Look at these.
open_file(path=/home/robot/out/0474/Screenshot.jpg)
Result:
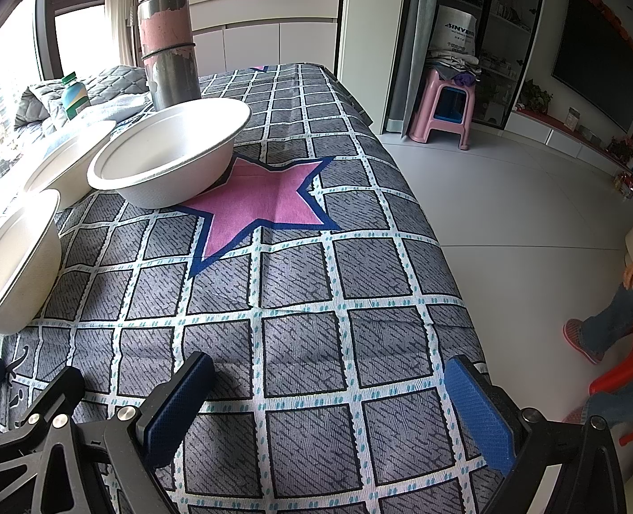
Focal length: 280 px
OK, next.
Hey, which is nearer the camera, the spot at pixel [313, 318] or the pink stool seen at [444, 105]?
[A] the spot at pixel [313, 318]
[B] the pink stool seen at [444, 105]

[A]

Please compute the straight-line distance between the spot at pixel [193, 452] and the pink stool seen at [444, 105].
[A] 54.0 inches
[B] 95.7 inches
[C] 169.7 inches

[B]

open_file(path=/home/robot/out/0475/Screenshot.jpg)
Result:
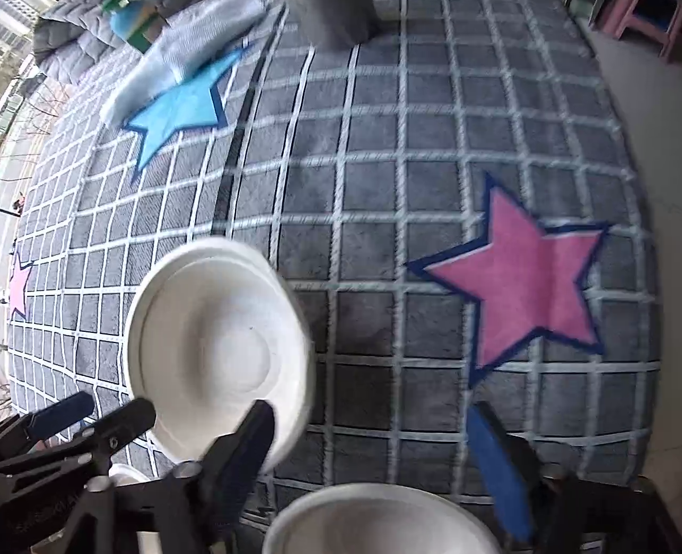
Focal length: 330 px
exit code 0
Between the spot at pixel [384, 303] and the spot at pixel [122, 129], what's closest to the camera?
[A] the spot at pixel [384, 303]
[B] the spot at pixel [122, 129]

[A]

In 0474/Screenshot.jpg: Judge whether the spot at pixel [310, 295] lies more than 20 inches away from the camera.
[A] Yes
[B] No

[B]

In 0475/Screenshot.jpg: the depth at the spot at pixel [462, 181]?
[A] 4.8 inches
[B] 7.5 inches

[B]

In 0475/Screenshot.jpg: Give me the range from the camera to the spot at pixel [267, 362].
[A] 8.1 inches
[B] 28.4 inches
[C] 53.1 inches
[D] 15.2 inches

[A]

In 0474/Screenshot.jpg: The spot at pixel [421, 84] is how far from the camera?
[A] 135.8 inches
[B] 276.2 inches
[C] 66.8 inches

[C]

